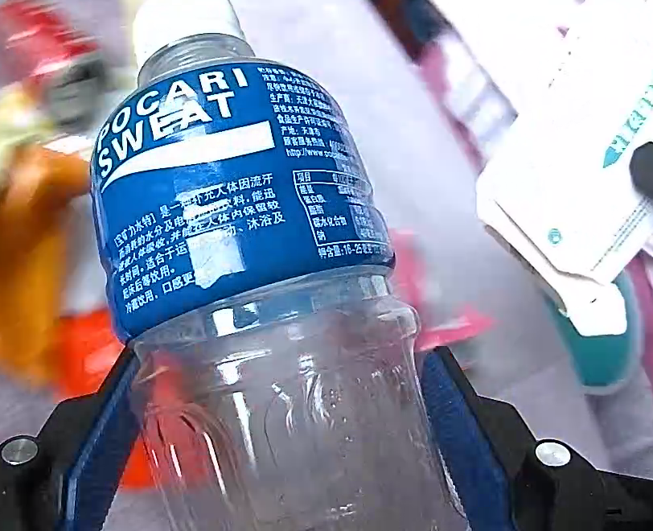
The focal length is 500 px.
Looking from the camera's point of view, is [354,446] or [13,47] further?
[13,47]

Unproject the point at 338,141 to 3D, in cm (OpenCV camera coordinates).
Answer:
(0.3, -2.6, 10.3)

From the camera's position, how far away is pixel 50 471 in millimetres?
69

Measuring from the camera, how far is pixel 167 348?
0.085 m

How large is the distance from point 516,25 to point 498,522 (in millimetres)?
712

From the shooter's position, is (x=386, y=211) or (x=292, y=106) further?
(x=386, y=211)

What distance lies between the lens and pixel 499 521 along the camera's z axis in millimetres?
68

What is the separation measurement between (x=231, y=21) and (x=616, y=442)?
65.0cm

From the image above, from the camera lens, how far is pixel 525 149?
0.201 metres

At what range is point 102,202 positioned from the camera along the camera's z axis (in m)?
0.094

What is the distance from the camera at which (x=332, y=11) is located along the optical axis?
44.9cm

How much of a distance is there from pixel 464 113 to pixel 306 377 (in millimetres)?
750

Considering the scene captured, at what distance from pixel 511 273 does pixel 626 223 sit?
0.183m

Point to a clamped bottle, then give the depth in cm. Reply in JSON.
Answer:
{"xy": [264, 319], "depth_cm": 8.5}

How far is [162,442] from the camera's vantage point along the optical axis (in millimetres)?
90

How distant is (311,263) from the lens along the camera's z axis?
0.088 m

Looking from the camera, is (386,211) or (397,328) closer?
(397,328)

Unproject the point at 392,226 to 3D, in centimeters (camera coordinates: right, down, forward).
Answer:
(4.5, -2.6, 33.5)
